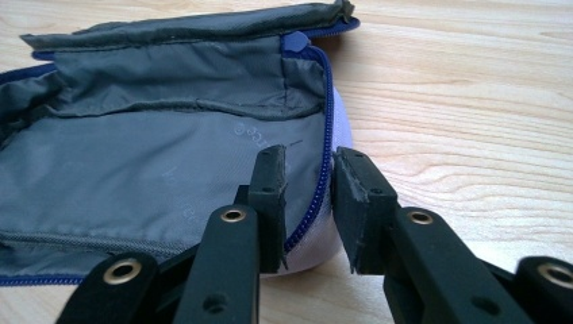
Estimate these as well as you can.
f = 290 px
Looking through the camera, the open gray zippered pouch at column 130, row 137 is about seven inches away.
